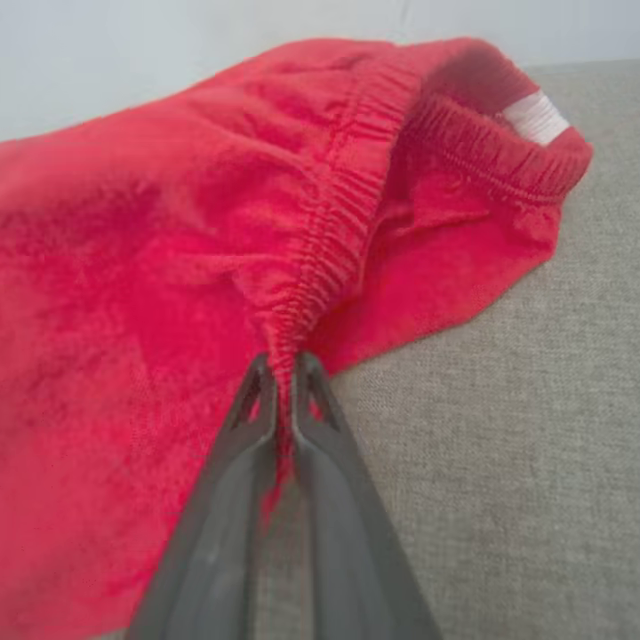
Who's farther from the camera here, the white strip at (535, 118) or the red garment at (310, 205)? white strip
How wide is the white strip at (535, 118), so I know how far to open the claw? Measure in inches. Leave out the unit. 0.5
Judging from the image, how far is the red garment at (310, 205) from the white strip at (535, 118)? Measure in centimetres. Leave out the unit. 8.4
